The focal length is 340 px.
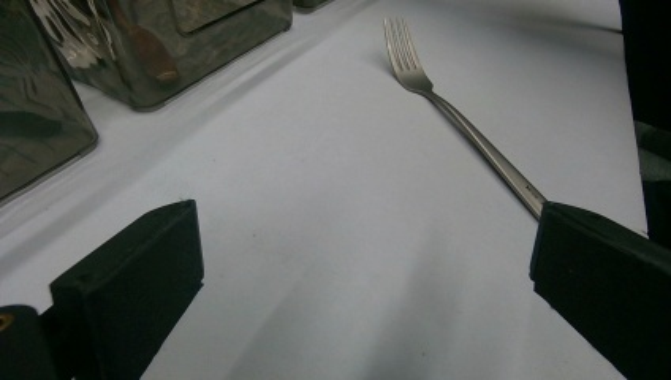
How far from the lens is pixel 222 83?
0.218m

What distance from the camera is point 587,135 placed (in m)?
0.224

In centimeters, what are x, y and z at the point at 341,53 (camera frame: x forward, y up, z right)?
(26.1, 10.4, 0.4)

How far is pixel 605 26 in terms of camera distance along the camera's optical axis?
0.358 m

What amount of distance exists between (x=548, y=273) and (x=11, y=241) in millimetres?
185

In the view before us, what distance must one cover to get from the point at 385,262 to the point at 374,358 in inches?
1.56

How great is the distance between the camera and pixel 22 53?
128 mm

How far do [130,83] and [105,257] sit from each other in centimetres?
14.9

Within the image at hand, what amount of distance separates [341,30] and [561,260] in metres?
0.261

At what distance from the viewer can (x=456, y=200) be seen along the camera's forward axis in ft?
0.572

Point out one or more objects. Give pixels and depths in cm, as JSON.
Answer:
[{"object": "fork", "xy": [450, 108], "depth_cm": 22.0}]

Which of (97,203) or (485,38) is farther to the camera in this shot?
(485,38)

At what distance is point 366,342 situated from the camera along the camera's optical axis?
0.406ft

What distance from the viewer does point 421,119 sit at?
216 millimetres

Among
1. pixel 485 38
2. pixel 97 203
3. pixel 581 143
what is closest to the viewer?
pixel 97 203

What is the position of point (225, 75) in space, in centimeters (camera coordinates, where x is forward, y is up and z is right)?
(22.4, 7.5, -7.2)

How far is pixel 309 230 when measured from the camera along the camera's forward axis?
0.153m

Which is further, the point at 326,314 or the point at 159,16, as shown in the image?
the point at 159,16
